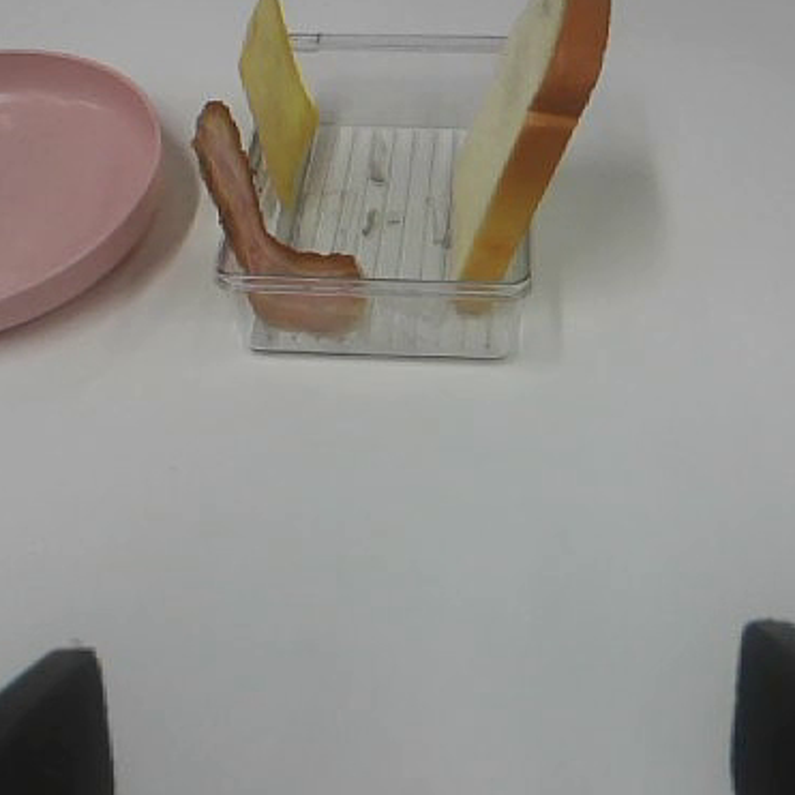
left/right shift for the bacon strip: Left 1in.
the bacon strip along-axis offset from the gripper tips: 13in.
